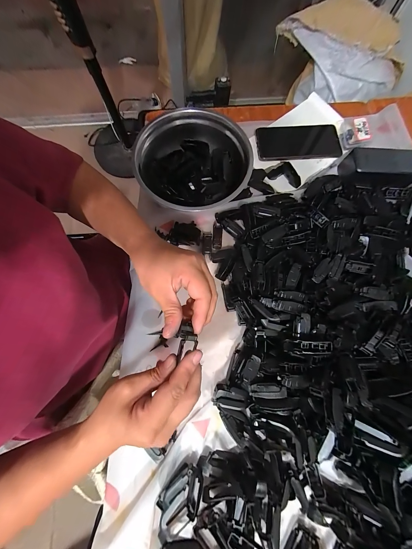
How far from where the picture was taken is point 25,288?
18.6 centimetres

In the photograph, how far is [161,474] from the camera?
0.281 meters

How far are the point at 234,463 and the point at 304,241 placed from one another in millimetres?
342

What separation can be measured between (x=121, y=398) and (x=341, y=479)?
32.5 centimetres

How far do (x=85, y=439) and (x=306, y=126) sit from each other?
61.0 cm

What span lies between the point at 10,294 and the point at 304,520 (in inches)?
17.98

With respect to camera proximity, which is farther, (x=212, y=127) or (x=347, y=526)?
(x=212, y=127)

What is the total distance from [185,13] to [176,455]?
57.84 inches

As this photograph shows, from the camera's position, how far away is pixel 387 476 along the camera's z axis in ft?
0.832

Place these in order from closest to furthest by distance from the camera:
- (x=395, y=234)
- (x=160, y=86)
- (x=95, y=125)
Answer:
(x=395, y=234) → (x=95, y=125) → (x=160, y=86)

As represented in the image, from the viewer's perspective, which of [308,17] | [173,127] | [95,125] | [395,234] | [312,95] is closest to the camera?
[395,234]

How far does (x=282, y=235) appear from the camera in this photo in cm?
33.7

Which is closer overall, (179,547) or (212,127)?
(179,547)

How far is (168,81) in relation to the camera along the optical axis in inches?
45.07

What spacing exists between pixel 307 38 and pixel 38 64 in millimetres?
1578

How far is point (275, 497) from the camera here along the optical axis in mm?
285

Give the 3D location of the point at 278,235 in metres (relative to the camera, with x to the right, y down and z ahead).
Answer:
(0.116, -0.065, 0.335)

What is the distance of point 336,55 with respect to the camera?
2.442 ft

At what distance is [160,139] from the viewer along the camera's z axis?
380 millimetres

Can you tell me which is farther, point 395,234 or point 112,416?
point 395,234

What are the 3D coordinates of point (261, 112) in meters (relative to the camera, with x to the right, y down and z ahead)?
(0.121, -0.354, 0.445)

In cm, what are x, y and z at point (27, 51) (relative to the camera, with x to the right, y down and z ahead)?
(-106.1, -133.1, 118.5)

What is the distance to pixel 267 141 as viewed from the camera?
458mm
